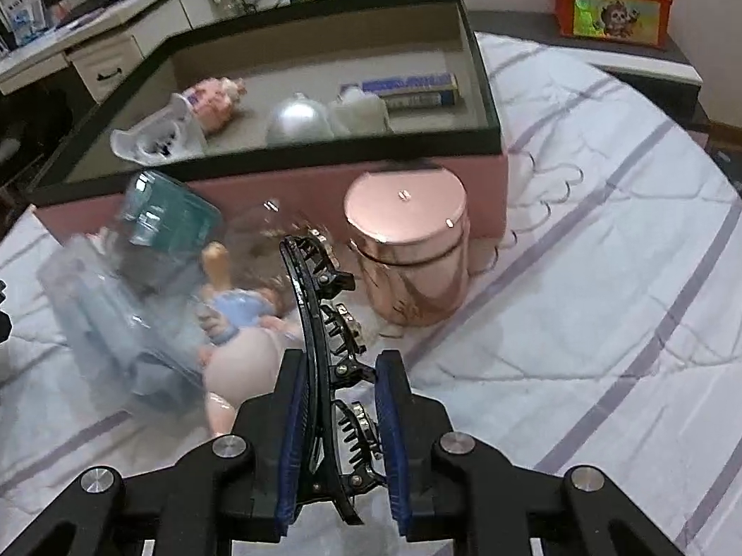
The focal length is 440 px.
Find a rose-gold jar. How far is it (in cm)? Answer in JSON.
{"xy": [408, 219], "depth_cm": 14.8}
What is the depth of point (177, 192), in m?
0.189
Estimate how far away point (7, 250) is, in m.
0.294
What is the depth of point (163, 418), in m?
0.169
